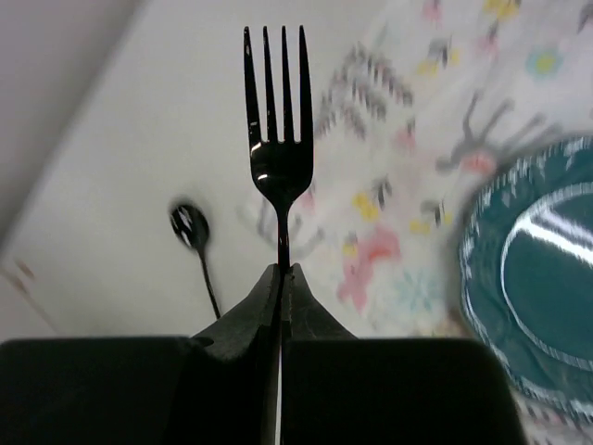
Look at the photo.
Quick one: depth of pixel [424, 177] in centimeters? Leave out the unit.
30.6
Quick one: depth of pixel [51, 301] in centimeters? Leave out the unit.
41.5
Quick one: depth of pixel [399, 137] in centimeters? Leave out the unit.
31.4
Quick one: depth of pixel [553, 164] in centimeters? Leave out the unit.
26.6
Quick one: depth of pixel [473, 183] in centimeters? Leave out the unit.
29.5
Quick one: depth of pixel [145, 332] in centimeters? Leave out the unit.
37.8
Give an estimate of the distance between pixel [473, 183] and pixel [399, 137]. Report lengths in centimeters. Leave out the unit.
7.1
